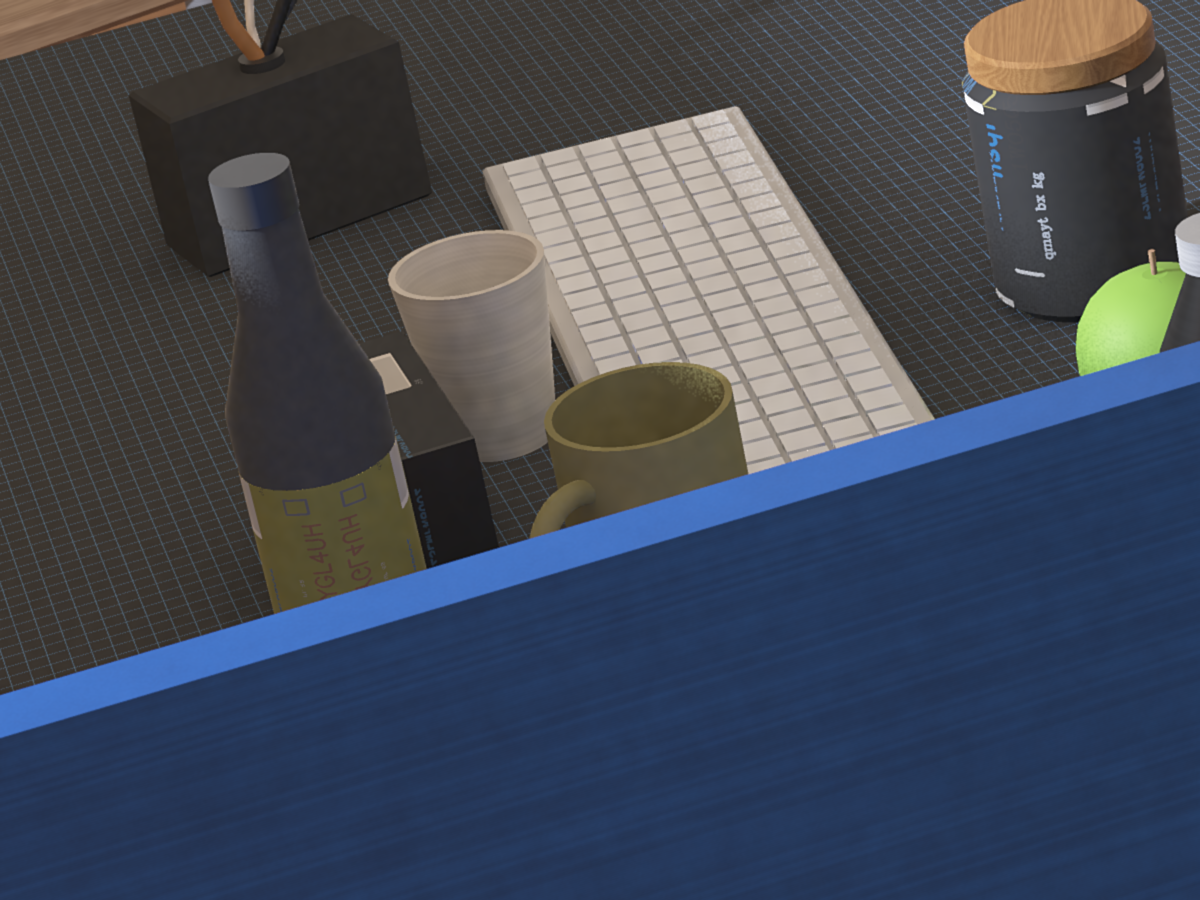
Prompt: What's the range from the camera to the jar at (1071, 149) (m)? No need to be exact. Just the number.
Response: 1.8

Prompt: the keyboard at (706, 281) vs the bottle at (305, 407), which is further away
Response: keyboard

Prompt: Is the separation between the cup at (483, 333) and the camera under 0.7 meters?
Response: No

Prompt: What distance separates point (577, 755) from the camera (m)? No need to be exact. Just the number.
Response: 1.0

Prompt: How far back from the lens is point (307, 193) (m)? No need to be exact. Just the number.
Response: 2.1

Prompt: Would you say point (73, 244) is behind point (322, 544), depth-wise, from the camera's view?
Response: Yes

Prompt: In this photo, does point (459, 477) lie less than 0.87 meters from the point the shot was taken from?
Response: No

